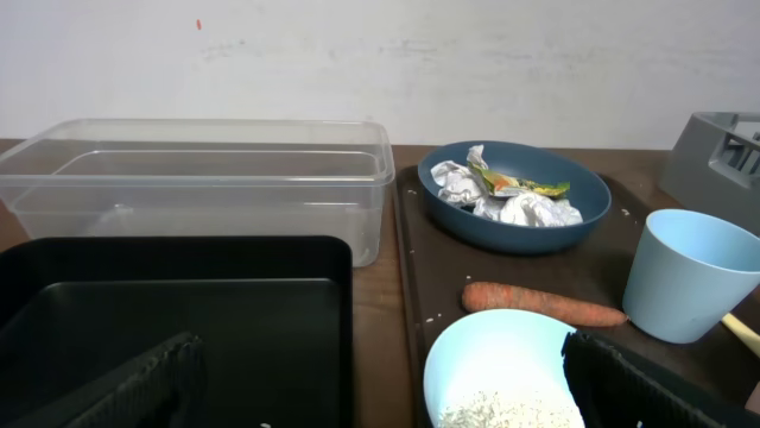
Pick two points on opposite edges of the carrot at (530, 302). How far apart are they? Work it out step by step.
Actual size ≈ 13.1 cm
Edges: (464, 294), (626, 316)
Size in pixels = √((626 − 464)² + (316 − 294)²) = 163 px
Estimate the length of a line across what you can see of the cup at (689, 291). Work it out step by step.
Actual size ≈ 10.1 cm
Edges: (675, 342), (712, 217)
Size in pixels = √((712 − 675)² + (342 − 217)²) = 130 px
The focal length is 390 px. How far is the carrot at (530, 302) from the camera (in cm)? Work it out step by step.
Distance = focal length × actual size ÷ size in pixels = 390 × 13.1 ÷ 163 = 31.3 cm
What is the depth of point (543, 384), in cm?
24.3
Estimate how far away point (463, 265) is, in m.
0.367
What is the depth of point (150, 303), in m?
0.310
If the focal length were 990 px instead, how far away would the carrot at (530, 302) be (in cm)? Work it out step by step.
Distance = focal length × actual size ÷ size in pixels = 990 × 13.1 ÷ 163 = 79.6 cm
